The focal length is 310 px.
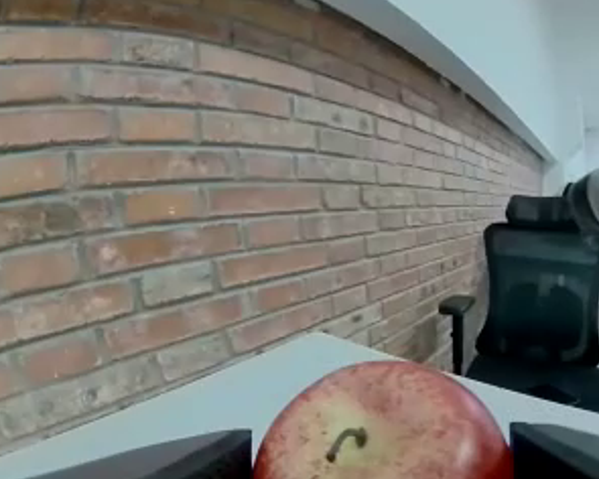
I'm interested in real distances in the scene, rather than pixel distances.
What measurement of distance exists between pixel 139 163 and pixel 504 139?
1.670 m

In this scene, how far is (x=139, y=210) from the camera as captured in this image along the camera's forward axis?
1.408 feet

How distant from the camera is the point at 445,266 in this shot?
0.971m

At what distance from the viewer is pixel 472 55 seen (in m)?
0.788

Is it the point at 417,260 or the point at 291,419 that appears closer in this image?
the point at 291,419

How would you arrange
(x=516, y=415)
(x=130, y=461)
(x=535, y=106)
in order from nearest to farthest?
(x=130, y=461)
(x=516, y=415)
(x=535, y=106)

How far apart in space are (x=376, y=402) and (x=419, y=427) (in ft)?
0.043

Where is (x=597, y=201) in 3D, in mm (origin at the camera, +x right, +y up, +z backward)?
(100, 18, -75)

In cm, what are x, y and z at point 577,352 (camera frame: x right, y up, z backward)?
(95.9, -37.4, -73.3)

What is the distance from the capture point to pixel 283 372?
1.489 ft

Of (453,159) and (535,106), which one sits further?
(535,106)

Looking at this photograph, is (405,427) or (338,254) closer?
(405,427)

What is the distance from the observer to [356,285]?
68.4cm

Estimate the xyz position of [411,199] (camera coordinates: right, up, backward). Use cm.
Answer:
(30.7, 11.8, -82.5)

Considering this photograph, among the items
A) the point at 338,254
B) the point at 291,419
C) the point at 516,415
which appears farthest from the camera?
the point at 338,254

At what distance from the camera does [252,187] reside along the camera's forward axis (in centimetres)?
53.4

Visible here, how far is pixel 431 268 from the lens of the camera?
0.903 m

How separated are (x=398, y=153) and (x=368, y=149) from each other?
0.129 m

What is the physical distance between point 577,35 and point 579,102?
646 mm

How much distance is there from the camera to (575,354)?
736 mm

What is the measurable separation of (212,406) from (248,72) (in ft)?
1.734

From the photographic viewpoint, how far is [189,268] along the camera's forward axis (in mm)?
468

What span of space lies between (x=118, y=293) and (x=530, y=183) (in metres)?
2.429
